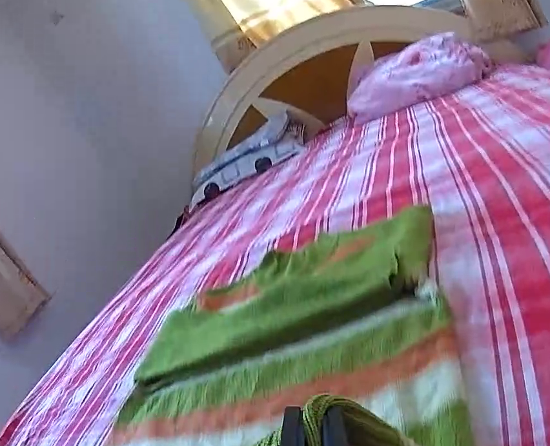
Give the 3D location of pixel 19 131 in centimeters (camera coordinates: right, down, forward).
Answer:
(-149.1, -62.6, 195.2)

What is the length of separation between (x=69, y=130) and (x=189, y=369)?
239.3 centimetres

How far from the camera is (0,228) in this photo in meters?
1.661

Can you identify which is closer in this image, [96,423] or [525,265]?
[525,265]

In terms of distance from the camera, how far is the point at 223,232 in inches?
42.93

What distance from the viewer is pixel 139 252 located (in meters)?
2.403

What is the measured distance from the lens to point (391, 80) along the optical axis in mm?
1401

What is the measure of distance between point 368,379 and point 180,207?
7.445 feet

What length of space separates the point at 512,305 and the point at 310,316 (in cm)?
18.5

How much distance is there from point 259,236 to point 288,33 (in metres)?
1.359

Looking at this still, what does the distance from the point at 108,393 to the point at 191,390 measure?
0.821 ft

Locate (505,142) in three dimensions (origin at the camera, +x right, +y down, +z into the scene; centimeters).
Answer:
(36.6, -15.1, 56.2)

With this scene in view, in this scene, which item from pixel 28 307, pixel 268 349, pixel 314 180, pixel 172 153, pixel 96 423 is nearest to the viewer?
pixel 268 349

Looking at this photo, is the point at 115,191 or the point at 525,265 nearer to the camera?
the point at 525,265

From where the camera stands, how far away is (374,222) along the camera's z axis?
55.7 centimetres

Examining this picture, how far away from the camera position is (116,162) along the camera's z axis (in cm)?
242.6

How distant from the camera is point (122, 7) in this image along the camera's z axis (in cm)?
198.7

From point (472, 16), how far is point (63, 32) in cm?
232.7

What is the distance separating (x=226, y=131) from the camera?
2.095 m

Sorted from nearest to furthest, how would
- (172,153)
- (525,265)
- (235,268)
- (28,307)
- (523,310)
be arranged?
(523,310) → (525,265) → (235,268) → (28,307) → (172,153)

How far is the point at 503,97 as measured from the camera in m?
0.858

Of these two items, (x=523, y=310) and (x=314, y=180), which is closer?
(x=523, y=310)

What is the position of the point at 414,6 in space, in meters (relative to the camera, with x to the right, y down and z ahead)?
(0.586, -1.024, 1.542)
